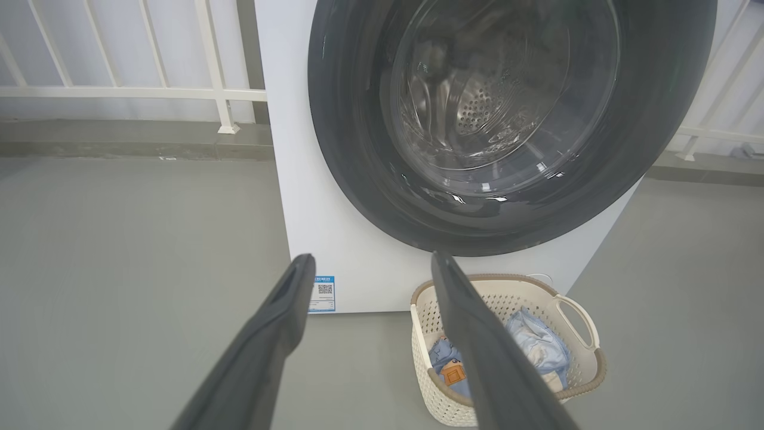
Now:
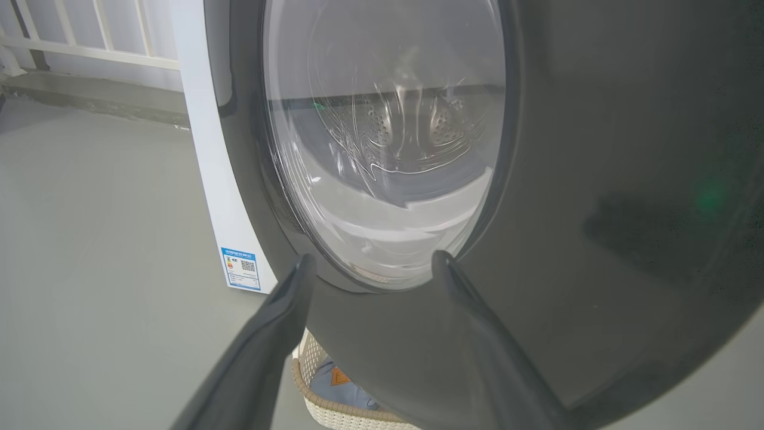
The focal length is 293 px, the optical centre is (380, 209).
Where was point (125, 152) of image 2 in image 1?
[114, 195]
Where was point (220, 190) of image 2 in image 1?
[302, 218]
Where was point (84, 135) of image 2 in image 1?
[59, 184]
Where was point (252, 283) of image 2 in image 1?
[327, 305]
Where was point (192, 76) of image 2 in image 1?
[279, 103]
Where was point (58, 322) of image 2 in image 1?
[128, 399]
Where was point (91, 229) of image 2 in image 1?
[116, 287]
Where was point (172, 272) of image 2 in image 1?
[230, 314]
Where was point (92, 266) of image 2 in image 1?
[138, 327]
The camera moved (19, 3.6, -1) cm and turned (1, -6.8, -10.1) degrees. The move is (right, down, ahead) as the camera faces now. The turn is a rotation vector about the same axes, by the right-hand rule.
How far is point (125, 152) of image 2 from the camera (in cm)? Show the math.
In image 1: (114, 195)
Lens distortion: too large to triangulate
Depth ≈ 99.4 cm
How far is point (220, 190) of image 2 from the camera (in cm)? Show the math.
In image 1: (302, 218)
Lens distortion: small
Corrected for the turn = (302, 218) rotated by (-1, 6.8, 10.1) degrees = (337, 212)
Disparity in x = 337 - 220 = 117 px
Pixels from centre = 337 - 380 = -43 px
Depth = (focal length * move right - pixels from centre * move ahead) / disparity = (293 * 19 - (-43) * (-1)) / 117 = (5567 - 43) / 117 = 5524 / 117 = 47.2 cm
